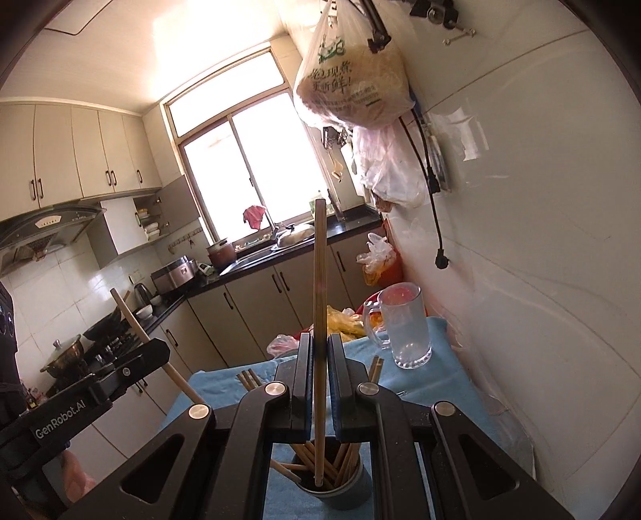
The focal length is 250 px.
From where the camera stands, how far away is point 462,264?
19.99 inches

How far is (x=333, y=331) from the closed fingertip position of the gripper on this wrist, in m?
0.756

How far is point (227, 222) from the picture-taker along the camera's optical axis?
206.3 centimetres

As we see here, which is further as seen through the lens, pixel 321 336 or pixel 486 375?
pixel 486 375

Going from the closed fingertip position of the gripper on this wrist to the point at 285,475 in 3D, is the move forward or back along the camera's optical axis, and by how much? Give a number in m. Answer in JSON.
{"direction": "forward", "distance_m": 0.074}

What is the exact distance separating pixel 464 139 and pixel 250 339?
1707 millimetres

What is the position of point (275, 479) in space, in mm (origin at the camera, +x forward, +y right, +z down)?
(289, -64, 324)

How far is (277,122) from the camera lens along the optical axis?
5.716ft

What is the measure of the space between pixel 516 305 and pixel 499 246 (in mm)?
105

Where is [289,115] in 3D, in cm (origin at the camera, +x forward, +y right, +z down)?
(171.6, -21.9, -133.9)

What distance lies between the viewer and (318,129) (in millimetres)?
1672

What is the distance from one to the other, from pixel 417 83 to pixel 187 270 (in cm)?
178.7

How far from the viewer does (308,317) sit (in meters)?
1.608

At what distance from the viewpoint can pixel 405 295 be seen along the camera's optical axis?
0.421 m

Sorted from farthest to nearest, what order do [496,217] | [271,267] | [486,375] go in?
[271,267] > [486,375] > [496,217]

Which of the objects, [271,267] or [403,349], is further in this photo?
[271,267]

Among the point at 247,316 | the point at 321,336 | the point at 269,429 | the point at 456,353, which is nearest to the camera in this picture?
the point at 269,429

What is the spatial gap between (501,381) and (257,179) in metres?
2.063

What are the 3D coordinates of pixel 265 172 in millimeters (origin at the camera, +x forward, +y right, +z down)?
(1891, -420, -871)

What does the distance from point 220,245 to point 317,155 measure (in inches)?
40.86

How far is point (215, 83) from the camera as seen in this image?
5.277 ft

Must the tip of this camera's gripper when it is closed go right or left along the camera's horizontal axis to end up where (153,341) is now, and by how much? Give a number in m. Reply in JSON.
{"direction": "left", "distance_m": 0.110}

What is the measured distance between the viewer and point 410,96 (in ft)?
1.271

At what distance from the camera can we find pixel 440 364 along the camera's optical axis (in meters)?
0.401

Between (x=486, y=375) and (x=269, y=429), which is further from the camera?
(x=486, y=375)

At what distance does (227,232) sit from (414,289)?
6.523 ft

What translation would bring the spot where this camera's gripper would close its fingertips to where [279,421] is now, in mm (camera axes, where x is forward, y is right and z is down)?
(-62, -13, 9)
